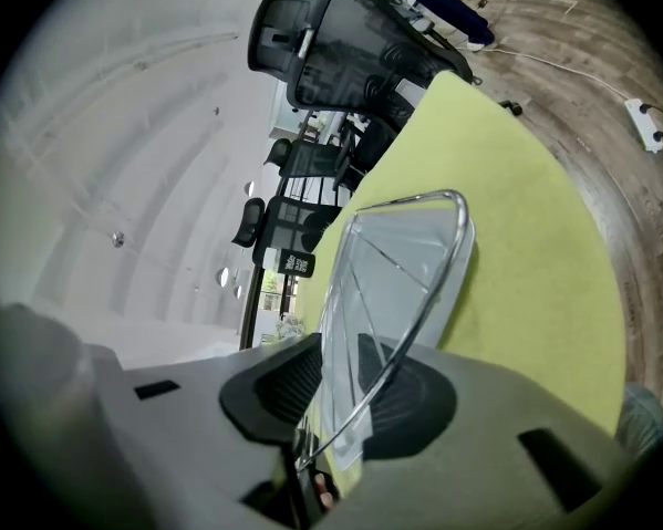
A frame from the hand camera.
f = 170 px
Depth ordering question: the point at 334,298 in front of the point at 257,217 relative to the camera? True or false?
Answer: true
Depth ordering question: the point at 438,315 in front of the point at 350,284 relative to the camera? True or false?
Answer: true
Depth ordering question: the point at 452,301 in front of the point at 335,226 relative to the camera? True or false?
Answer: true
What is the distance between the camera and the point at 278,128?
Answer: 181.8 inches
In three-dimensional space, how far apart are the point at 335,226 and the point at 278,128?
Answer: 254.8 inches
